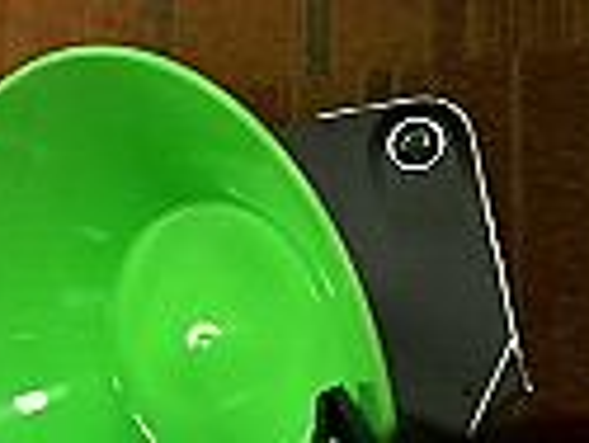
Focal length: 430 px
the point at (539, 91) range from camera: 25.3 in
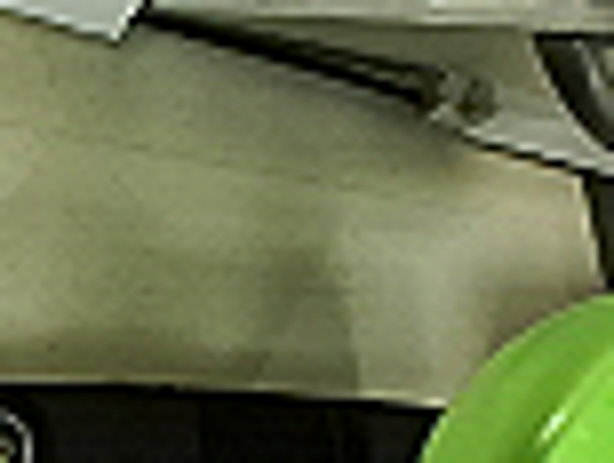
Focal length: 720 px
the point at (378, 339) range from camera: 45.9 in
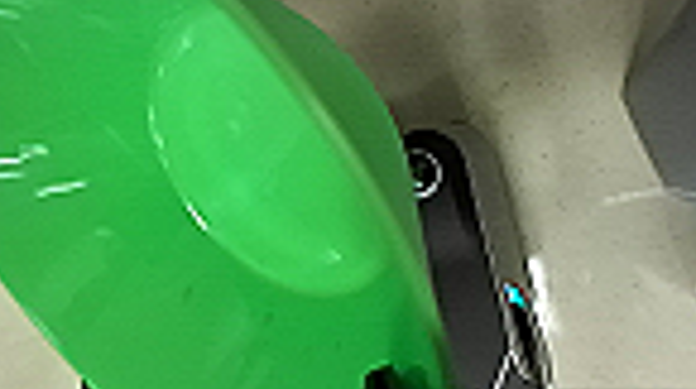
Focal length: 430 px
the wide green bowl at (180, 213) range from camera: 8.1 in
